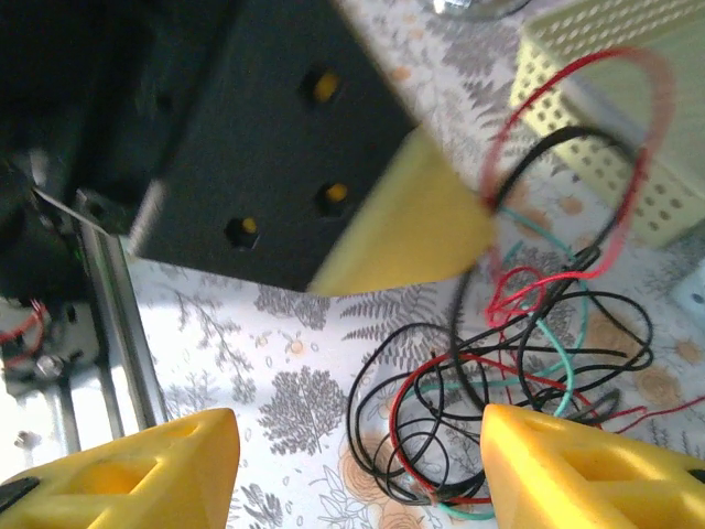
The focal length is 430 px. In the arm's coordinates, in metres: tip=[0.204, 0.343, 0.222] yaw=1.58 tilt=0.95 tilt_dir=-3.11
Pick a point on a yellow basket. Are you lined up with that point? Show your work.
Yellow basket: pixel (584, 28)
Spot straight below the gripper: (369, 478)
Error right in the image ~ 0.205 m
Error up in the image ~ 0.355 m
Image right, in the arm's axes = (cos(yaw), sin(yaw)) = (cos(1.58), sin(1.58)) = (-0.009, 1.000)
Image up, in the arm's axes = (-sin(yaw), cos(yaw)) = (-1.000, -0.009)
Move = error right * image right + error up * image up = 0.205 * (-0.009, 1.000) + 0.355 * (-1.000, -0.009) = (-0.357, 0.202) m
Goal = tip + move = (0.204, 0.343) + (-0.357, 0.202) = (-0.153, 0.545) m
Length of the move = sqrt((-0.357)**2 + 0.202**2) = 0.410 m
Lined up (within 0.02 m)? 0.410 >= 0.02, so no
